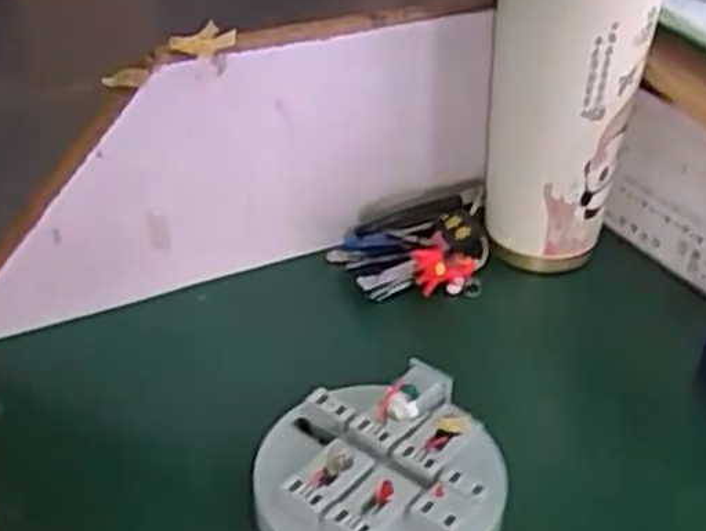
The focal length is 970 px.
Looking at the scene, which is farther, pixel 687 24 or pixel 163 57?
pixel 687 24

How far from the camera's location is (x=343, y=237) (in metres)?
0.55

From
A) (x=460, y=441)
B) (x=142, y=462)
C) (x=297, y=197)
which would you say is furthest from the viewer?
(x=297, y=197)

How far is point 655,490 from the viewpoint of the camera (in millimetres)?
446

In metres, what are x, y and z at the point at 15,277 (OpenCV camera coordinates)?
(-0.166, 0.006, 0.484)

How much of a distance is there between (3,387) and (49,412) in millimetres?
25

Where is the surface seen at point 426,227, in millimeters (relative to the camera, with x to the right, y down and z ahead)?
(41, -21, 543)

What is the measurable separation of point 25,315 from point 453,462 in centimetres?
23.2

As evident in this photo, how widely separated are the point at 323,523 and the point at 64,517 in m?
0.12

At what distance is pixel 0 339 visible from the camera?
491 millimetres

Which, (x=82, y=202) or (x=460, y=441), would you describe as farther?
(x=82, y=202)

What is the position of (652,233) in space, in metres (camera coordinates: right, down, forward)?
(0.175, -0.019, 0.560)

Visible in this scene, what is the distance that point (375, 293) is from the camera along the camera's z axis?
0.53 metres

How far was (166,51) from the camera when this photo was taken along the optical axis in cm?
45.3

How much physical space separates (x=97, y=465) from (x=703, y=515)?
27.6 centimetres

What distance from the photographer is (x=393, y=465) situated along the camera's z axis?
0.41 m

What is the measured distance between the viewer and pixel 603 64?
471 mm

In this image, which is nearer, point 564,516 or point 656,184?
point 564,516

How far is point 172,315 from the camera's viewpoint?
52.8 centimetres

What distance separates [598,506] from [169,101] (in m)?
0.28

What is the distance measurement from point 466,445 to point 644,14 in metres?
0.22

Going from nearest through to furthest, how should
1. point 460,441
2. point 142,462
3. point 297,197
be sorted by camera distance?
point 460,441 < point 142,462 < point 297,197

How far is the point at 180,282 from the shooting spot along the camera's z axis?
0.53 meters
